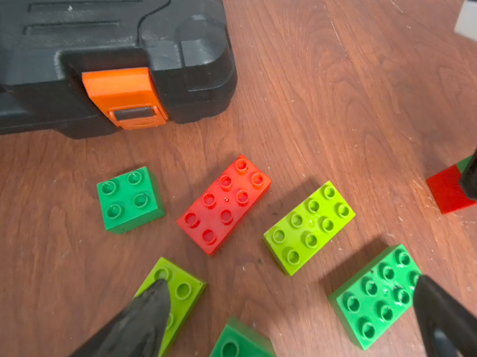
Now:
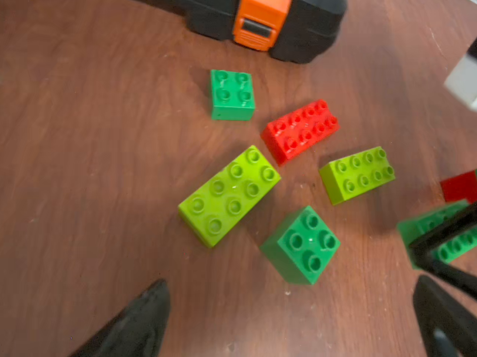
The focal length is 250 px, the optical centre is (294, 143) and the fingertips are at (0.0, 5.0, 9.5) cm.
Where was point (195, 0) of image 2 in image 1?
[45, 121]
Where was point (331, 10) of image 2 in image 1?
[203, 61]
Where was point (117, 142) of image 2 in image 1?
[13, 313]
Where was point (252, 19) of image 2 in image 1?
[121, 108]
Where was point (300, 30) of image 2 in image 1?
[182, 95]
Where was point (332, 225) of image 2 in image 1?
[291, 303]
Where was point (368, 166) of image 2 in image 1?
[313, 218]
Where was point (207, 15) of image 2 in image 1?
[72, 125]
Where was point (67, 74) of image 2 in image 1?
out of view
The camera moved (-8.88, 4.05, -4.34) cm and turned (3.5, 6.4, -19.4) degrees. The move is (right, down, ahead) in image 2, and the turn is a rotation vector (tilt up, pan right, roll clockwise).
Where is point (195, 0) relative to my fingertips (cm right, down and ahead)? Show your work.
Same point in image 1: (45, 121)
Lens distortion: small
Corrected for the turn = (45, 121) rotated by (-3.5, -6.4, 19.4) degrees = (10, 39)
Shift in x = 10 - 195 = -185 px
Pixels from centre = 10 - 294 = -284 px
Depth = (focal length * move right - pixels from centre * move ahead) / shift = (250 * (-8.88) - (-284) * (-4.34)) / (-185) = (-2220 - 1232.56) / (-185) = -3452.56 / (-185) = 18.7 cm
Right of the camera ~ -7.4 cm
Down from the camera ~ -10.1 cm
From the fingertips = (right, down, depth) - fingertips = (-7.4, -10.1, 18.7) - (0.0, 5.0, 9.5) = (-7.4, -15.1, 9.2) cm
Between the fingers? no
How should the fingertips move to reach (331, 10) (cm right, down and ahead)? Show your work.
Same point in image 1: (203, 61)
Lens distortion: small
Corrected for the turn = (203, 61) rotated by (-3.5, -6.4, 19.4) degrees = (204, 44)
Shift in x = 204 - 331 = -127 px
Pixels from centre = 204 - 294 = -90 px
Depth = (focal length * move right - pixels from centre * move ahead) / shift = (250 * (-8.88) - (-90) * (-4.34)) / (-127) = (-2220 - 390.6) / (-127) = -2610.6 / (-127) = 20.6 cm
Right of the camera ~ 3.0 cm
Down from the camera ~ -10.3 cm
From the fingertips = (right, down, depth) - fingertips = (3.0, -10.3, 20.6) - (0.0, 5.0, 9.5) = (3.0, -15.3, 11.1) cm
Between the fingers? no
